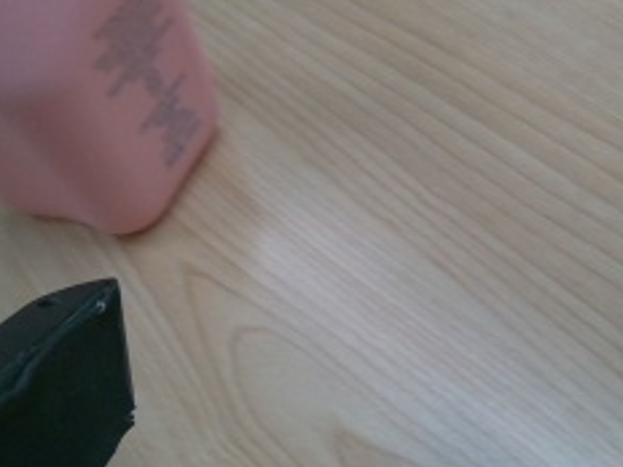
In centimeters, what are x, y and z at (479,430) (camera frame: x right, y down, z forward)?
(4.2, 5.0, 14.2)

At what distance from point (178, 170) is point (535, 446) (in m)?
0.136

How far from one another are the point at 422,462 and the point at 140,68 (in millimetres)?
131

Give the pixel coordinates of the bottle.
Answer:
(38, 73)

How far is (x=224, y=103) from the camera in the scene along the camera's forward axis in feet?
0.763

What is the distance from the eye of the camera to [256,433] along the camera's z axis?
5.97 inches

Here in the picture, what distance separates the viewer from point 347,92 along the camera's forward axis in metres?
0.226

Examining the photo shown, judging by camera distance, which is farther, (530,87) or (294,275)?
(530,87)

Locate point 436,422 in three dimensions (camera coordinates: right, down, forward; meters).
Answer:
(0.032, 0.049, 0.145)

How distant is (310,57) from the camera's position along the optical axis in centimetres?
24.2

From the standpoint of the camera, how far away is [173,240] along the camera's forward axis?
0.195 metres

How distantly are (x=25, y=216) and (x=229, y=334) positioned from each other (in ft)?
0.305

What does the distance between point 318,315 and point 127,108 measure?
3.10 inches

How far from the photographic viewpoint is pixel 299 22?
0.257 meters

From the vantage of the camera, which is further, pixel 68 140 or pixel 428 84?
pixel 428 84

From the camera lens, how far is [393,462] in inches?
5.55

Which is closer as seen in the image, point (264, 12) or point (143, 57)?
point (143, 57)

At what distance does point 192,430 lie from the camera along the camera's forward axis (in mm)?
155
